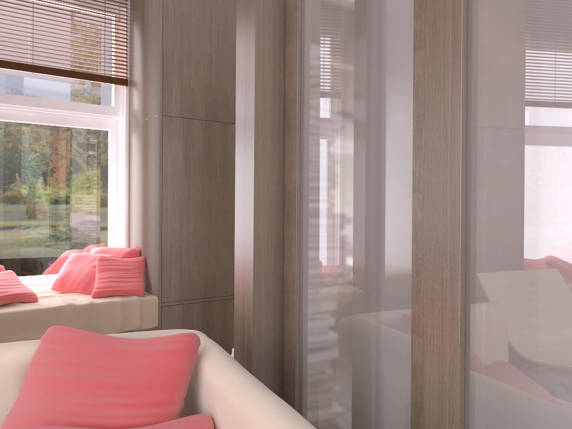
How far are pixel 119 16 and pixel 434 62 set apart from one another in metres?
3.70

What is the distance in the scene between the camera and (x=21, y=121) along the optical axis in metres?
3.86

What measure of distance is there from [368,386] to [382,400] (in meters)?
0.06

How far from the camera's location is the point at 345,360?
4.69ft

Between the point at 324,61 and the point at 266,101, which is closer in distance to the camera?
the point at 324,61

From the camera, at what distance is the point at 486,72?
2.95 ft

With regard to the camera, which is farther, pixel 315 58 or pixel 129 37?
pixel 129 37

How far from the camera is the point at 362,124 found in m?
1.35

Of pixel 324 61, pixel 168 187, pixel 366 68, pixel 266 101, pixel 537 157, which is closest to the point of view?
pixel 537 157

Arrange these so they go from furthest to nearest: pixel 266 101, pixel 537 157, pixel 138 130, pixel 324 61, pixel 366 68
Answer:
1. pixel 138 130
2. pixel 266 101
3. pixel 324 61
4. pixel 366 68
5. pixel 537 157

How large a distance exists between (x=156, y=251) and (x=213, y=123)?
1030 millimetres

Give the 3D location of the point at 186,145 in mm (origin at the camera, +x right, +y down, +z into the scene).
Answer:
(-719, -496, 3855)

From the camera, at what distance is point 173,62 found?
379 centimetres

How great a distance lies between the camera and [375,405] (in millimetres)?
1294

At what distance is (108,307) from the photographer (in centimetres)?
353

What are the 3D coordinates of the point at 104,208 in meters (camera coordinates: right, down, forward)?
(-1.44, -0.05, 4.23)

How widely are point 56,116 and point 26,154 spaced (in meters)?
0.36

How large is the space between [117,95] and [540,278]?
155 inches

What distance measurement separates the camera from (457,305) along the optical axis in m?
0.95

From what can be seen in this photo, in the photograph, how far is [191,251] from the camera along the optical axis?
3887 mm

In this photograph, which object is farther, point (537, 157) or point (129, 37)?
point (129, 37)

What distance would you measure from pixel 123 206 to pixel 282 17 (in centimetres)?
283

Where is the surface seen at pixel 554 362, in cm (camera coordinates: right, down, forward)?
(39, 22, 78)
